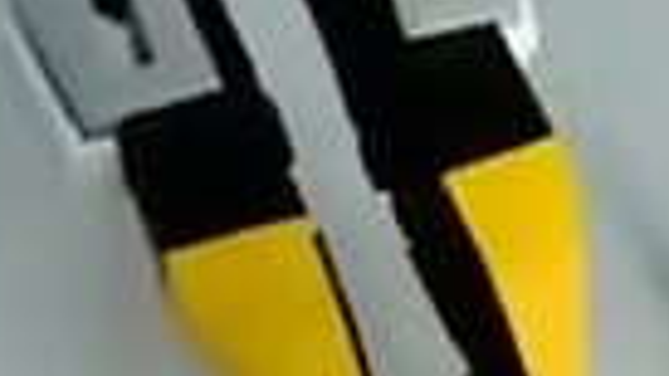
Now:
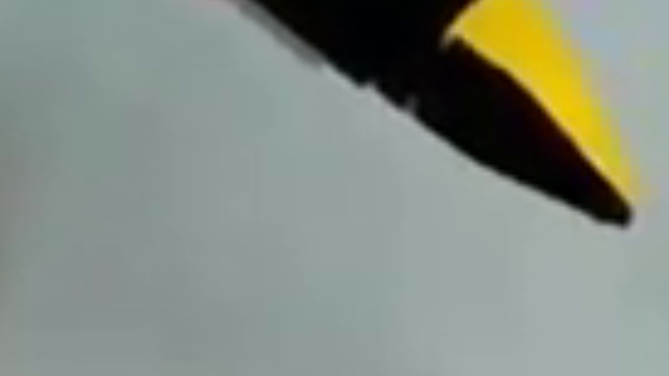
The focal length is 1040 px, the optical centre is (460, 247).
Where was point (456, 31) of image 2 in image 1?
moved
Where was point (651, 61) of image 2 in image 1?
[578, 10]
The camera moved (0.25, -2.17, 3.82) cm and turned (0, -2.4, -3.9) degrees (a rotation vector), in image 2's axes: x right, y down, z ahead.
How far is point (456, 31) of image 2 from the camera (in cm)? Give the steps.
Match in image 1: it moved, so can't triangulate
Depth by eye ≈ 18.1 cm
